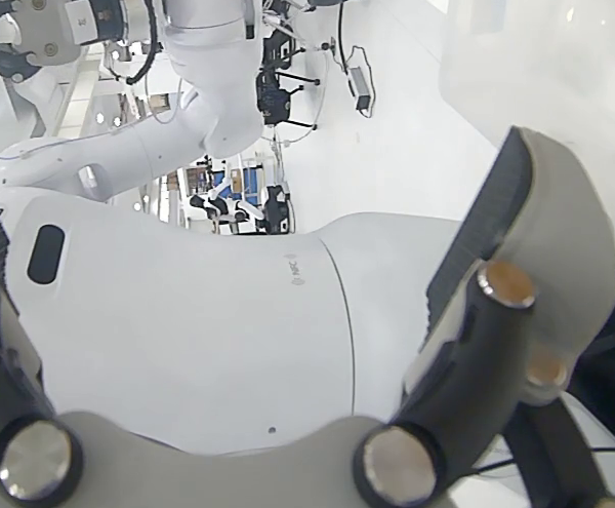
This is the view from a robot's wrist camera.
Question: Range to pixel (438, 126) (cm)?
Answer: Looks like 208.5 cm.

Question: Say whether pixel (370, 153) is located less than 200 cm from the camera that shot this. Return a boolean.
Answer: False

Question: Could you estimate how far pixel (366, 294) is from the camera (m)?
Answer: The camera is 0.484 m from pixel (366, 294).

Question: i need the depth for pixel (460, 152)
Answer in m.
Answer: It's about 1.988 m away.

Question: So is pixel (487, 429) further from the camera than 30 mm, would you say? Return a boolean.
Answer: True

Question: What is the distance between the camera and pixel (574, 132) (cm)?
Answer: I'd say 45.2 cm.

